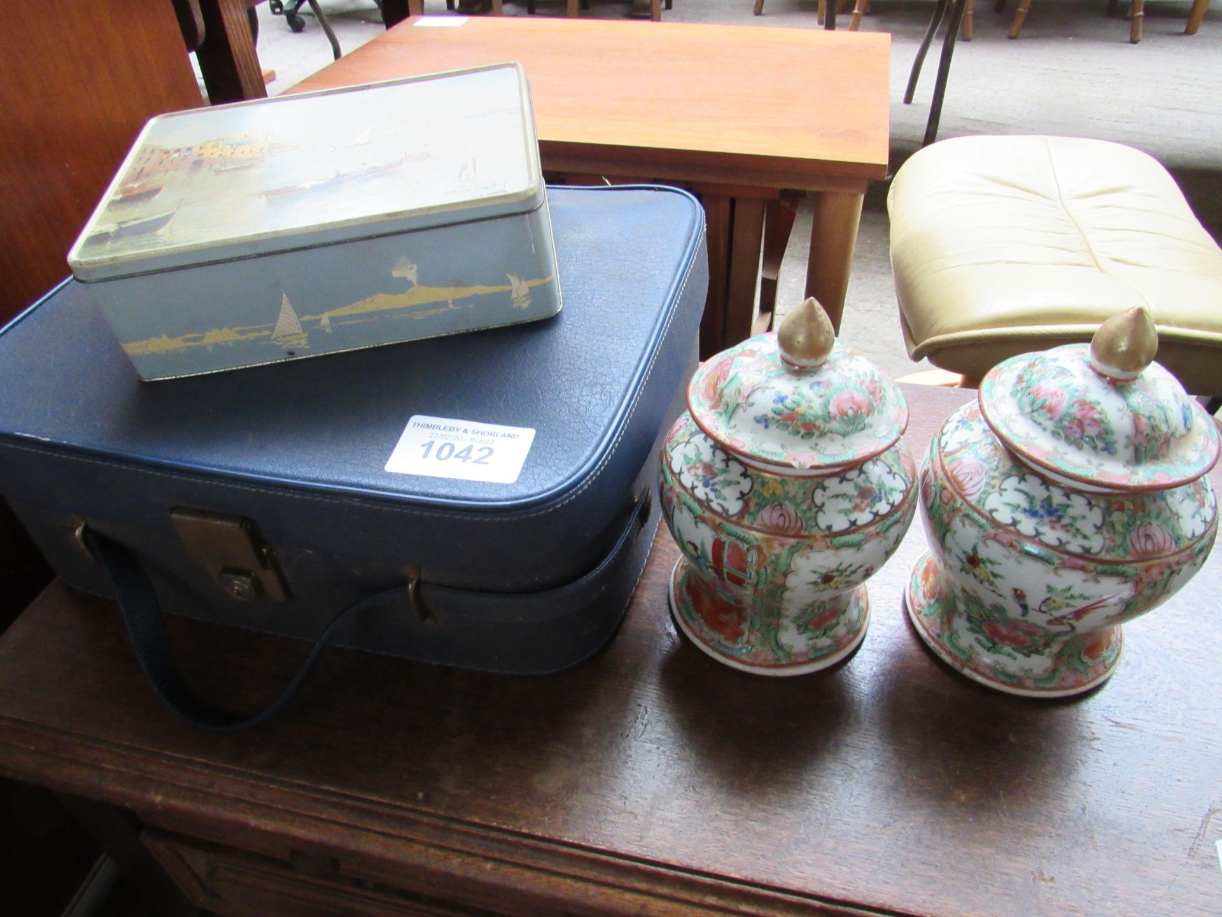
Input: Looking at this picture, how long is the tin lid with harbor scene at [318, 170]? A rough figure will do. Answer in a sentence.
Output: Judging from the image, the tin lid with harbor scene at [318, 170] is about 9 inches long.
Input: Looking at the famille rose lidded jar at [785, 498], how wide is it? A rough figure will do. Answer in a sentence.
Output: The true width of the famille rose lidded jar at [785, 498] is 4 inches.
Input: What's the depth of the metal latch on case in this frame? A rough figure will do. Answer in a sentence.
Output: Seen from the camera, the metal latch on case lies at a depth of 21 inches.
Input: Measured side to side, is the jar lid at [798, 400] larger than 7.4 inches?
Output: no
Input: Which is the more faraway one, the famille rose lidded jar at [785, 498] or the tin lid with harbor scene at [318, 170]? Answer in a sentence.
Output: Of the famille rose lidded jar at [785, 498] and the tin lid with harbor scene at [318, 170], the one sitting further away is the tin lid with harbor scene.
